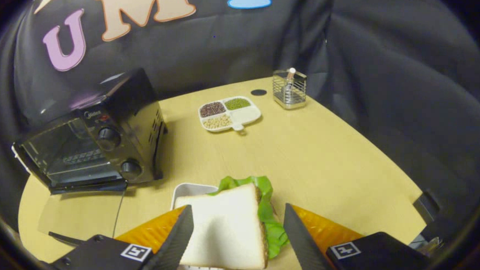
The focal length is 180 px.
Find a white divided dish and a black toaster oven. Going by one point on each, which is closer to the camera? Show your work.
White divided dish: at (243, 116), depth ≈ 44.4 cm
Black toaster oven: at (90, 151), depth ≈ 33.2 cm
Comparison: 33.2 < 44.4
Closer to the camera: black toaster oven
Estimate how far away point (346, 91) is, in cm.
71.8
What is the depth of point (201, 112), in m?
0.49
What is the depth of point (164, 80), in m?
0.63
